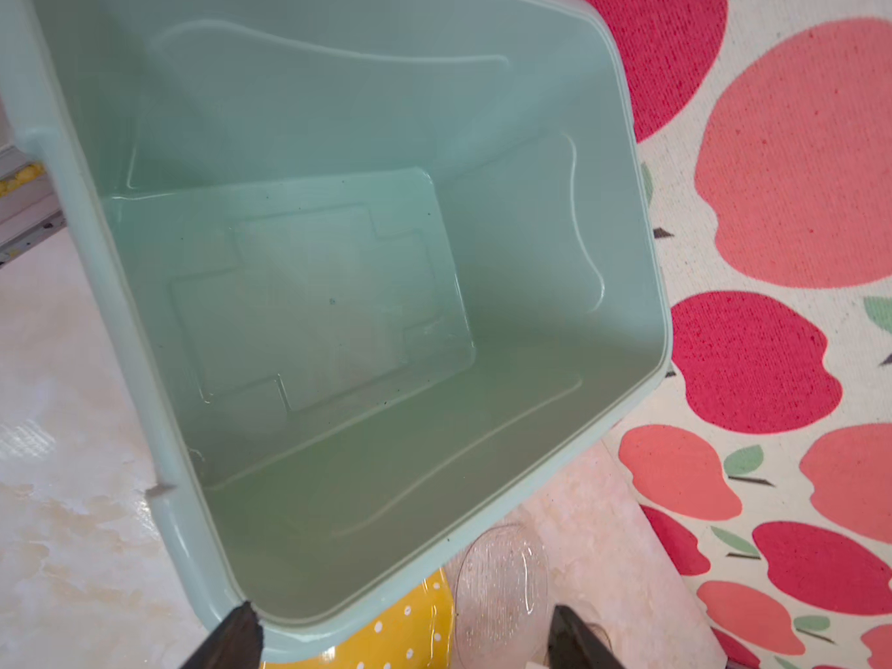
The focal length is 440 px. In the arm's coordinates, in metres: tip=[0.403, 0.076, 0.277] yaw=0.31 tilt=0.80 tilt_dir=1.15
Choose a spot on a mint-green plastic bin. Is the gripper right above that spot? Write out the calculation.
Mint-green plastic bin: pixel (567, 276)
Spot straight below the gripper: (183, 487)
Error right in the picture: about 0.276 m
Error up in the picture: about 0.158 m
Picture right, in the arm's axes = (cos(yaw), sin(yaw)) = (cos(0.31), sin(0.31)) = (0.952, 0.305)
Picture up, in the arm's axes = (-sin(yaw), cos(yaw)) = (-0.305, 0.952)
Move = error right * picture right + error up * picture up = 0.276 * (0.952, 0.305) + 0.158 * (-0.305, 0.952) = (0.215, 0.235) m
Goal = tip + move = (0.403, 0.076) + (0.215, 0.235) = (0.618, 0.311) m
Distance to move = sqrt(0.215^2 + 0.235^2) = 0.319 m
Lined up (within 0.02 m)? 0.319 >= 0.02, so no
